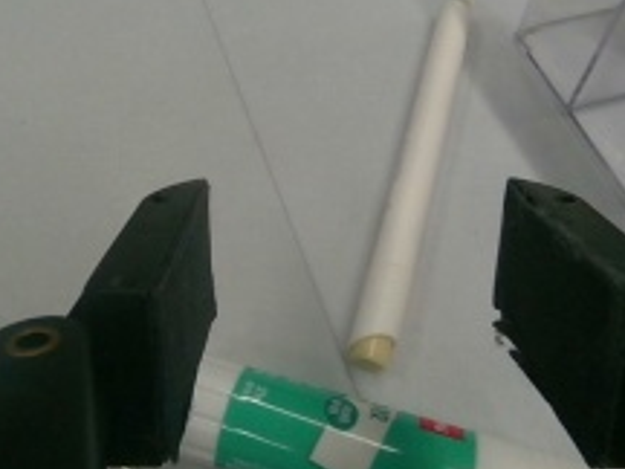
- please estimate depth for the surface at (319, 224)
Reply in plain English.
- The distance from the camera to the surface at (319, 224) is 19.8 centimeters.
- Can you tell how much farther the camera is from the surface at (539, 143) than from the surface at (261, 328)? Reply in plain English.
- The depth gap between the surface at (261, 328) and the farther surface at (539, 143) is 3.1 centimeters.
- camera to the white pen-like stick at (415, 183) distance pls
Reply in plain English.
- As far as I can tell, the white pen-like stick at (415, 183) is 19.6 centimeters from the camera.
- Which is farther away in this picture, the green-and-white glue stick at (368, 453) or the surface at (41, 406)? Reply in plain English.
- Measured from the camera, the farther of the green-and-white glue stick at (368, 453) and the surface at (41, 406) is the green-and-white glue stick at (368, 453).
